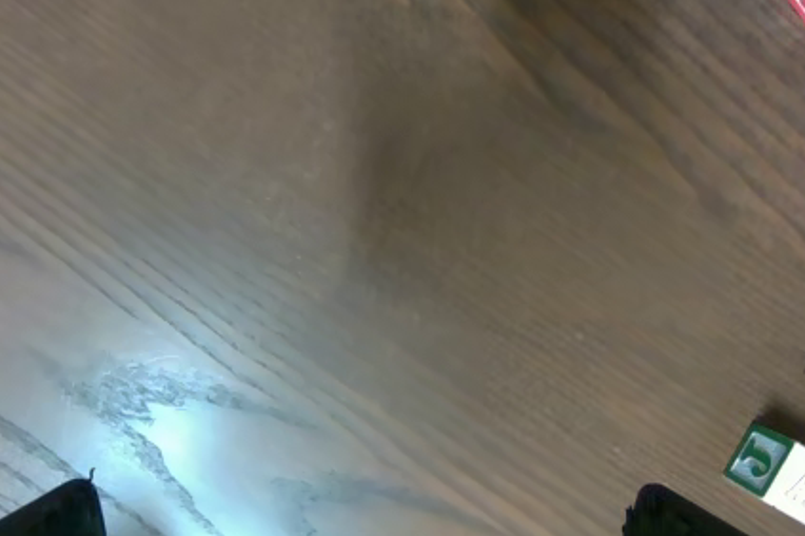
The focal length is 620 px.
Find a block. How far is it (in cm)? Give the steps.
Pixel: (794, 479)
Endpoints: (769, 502), (802, 445)
Apparent size = √((802 - 769)² + (502 - 445)²) = 66 px
True size ≈ 2.9 cm
Distance = focal length × true size / apparent size = 620 × 2.9 / 66 = 27.2 cm
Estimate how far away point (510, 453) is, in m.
0.29
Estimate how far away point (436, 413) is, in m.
0.28
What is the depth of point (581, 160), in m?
0.28
